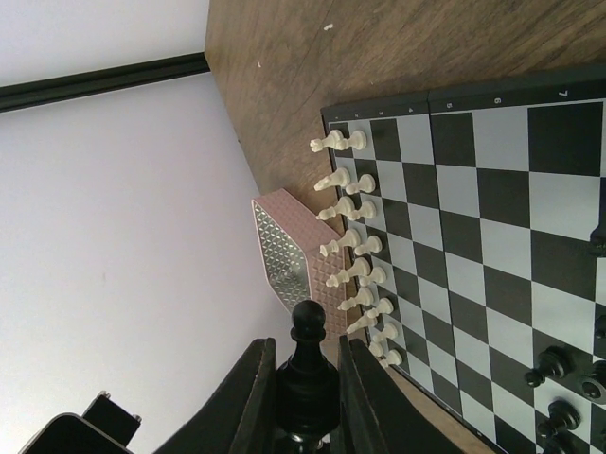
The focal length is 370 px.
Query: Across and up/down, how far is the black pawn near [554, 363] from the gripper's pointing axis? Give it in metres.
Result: right: 0.138 meters, then down: 0.084 meters
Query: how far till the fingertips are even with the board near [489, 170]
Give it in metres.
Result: approximately 0.129 meters
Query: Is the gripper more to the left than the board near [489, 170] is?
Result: yes
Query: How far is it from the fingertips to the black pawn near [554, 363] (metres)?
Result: approximately 0.182 meters
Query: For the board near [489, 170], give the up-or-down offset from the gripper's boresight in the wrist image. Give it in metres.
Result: up: 0.013 meters
